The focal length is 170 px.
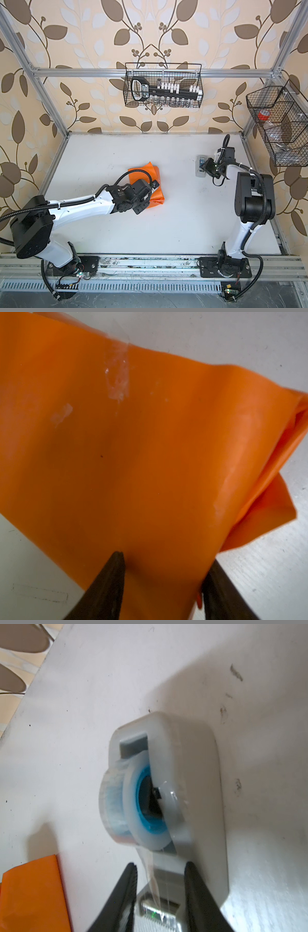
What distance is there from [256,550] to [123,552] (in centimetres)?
11.3

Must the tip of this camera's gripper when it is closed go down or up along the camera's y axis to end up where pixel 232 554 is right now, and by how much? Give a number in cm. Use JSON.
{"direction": "down", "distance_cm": 2.2}

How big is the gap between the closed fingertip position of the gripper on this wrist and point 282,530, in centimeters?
10.8

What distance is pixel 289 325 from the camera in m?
0.13

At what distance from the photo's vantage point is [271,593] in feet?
0.45

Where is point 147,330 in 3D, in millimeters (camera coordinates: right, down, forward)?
(-6, -127, 173)

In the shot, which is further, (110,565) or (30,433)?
(30,433)

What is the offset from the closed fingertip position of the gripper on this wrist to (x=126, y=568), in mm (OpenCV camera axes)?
(-20, 4, 6)

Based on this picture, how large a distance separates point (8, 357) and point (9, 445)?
0.07 m

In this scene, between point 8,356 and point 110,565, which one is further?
point 8,356

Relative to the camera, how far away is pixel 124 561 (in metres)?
0.09

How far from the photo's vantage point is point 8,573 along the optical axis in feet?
0.80

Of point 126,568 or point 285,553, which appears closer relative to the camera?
point 126,568

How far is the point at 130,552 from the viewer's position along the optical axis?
0.10 meters

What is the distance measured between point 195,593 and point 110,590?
4.1cm

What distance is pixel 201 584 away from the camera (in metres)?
0.08

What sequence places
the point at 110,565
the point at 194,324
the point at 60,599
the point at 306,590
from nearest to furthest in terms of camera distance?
the point at 110,565
the point at 306,590
the point at 194,324
the point at 60,599

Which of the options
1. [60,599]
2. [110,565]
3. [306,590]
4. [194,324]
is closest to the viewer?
[110,565]

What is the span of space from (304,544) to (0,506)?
0.26 m

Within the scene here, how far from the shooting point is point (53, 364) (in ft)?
0.46

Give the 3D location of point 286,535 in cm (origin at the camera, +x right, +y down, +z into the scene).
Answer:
(10.8, 5.3, 13.3)

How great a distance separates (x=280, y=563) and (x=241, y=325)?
0.19m

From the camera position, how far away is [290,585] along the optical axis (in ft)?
0.43

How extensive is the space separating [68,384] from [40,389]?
1.12 inches

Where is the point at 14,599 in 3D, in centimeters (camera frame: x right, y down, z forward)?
(-18.5, 16.7, 24.0)

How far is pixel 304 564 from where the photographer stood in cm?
12.8

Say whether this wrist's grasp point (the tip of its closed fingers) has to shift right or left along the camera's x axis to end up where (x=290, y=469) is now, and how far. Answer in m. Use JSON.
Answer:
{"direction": "right", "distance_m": 0.106}
